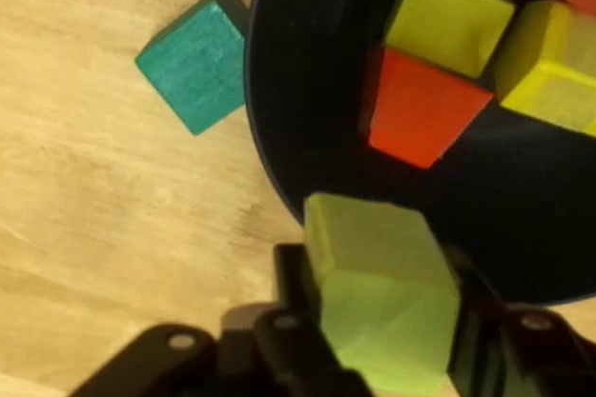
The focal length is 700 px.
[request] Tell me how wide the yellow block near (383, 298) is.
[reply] 2.9 cm
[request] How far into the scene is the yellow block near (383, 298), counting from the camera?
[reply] 14.3 cm
